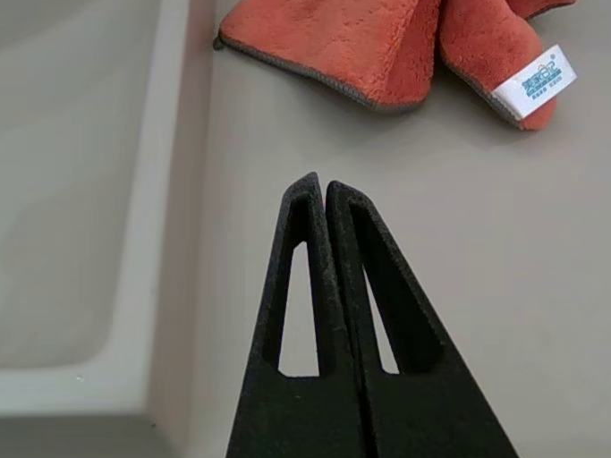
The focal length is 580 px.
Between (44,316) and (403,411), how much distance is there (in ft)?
0.861

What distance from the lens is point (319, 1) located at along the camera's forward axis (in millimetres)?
306

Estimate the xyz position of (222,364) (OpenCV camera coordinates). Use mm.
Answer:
(-36, 58, 247)

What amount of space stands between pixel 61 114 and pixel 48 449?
0.241m

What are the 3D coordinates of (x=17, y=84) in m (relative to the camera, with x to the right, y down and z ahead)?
(-0.206, -0.103, 0.401)

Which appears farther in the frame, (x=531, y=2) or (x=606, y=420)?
(x=531, y=2)

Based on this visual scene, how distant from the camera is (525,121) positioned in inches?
11.93

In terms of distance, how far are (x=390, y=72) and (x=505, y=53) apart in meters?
0.063

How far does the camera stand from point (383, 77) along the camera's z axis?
0.891 ft

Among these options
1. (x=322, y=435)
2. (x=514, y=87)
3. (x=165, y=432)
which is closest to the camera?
(x=322, y=435)

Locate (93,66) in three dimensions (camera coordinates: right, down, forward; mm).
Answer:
(-147, -113, 393)

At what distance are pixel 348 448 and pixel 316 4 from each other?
28.2cm

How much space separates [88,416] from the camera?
0.187 meters

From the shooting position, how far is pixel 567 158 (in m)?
0.309

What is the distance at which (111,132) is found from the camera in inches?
14.02

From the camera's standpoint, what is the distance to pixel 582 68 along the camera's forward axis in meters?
0.348

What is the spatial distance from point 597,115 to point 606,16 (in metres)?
0.093

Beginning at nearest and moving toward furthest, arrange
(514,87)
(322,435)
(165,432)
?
(322,435) < (165,432) < (514,87)

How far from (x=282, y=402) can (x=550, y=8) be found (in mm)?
346

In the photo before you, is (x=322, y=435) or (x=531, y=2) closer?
(x=322, y=435)

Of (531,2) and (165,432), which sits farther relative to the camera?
(531,2)

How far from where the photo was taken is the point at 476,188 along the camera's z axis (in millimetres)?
299

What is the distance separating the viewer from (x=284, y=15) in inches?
12.85
